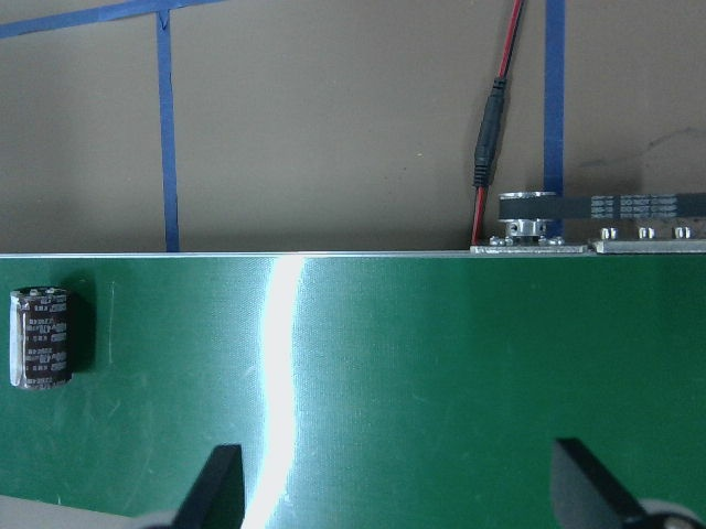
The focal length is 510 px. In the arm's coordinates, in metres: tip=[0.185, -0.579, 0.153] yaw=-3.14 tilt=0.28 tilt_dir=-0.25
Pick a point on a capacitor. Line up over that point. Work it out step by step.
Capacitor: pixel (40, 366)
Going straight down, the gripper lands at: (430, 384)
Error right in the picture ≈ -0.214 m
Error up in the picture ≈ 0.002 m
Picture right, in the arm's axes = (cos(yaw), sin(yaw)) = (cos(-3.14), sin(-3.14)) = (-1.000, -0.002)
Picture up, in the arm's axes = (-sin(yaw), cos(yaw)) = (0.002, -1.000)
Move = error right × picture right + error up × picture up = -0.214 × (-1.000, -0.002) + 0.002 × (0.002, -1.000) = (0.214, -0.002) m
Target = tip + move = (0.185, -0.579) + (0.214, -0.002) = (0.399, -0.581) m
Length of the move = √(0.214² + (-0.002)²) = 0.214 m
Lined up already (within 0.02 m)? 0.214 ≥ 0.02, so no
